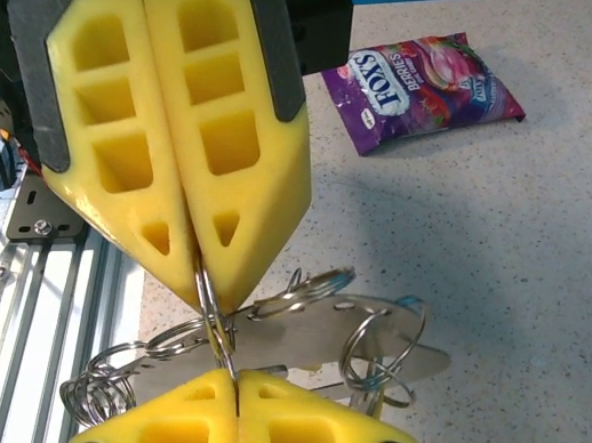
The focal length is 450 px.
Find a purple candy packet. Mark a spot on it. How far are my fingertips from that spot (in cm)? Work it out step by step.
Where the fingertips would meet: at (239, 394), depth ≈ 9.3 cm
Purple candy packet: at (422, 86), depth ≈ 42.7 cm
Ahead = object depth − fingertip depth = 42.7 − 9.3 = 33.4 cm
Right of the fingertips ≈ 18.1 cm
Down from the fingertips ≈ -17.1 cm
Straight-line distance = √(ahead² + right² + down²) = √(33.4² + 18.1² + (-17.1)²) = 41.7 cm
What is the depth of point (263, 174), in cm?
8.1
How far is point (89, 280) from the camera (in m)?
0.37
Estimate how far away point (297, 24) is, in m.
0.12
